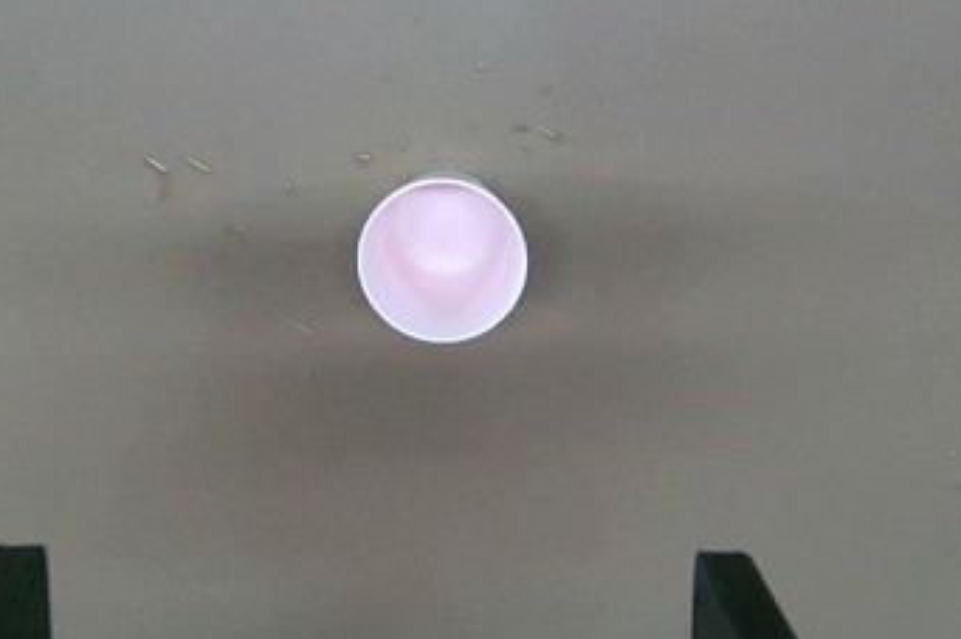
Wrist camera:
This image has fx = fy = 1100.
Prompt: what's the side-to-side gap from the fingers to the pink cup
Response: right by 7 millimeters

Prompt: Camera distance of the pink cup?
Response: 564 millimeters

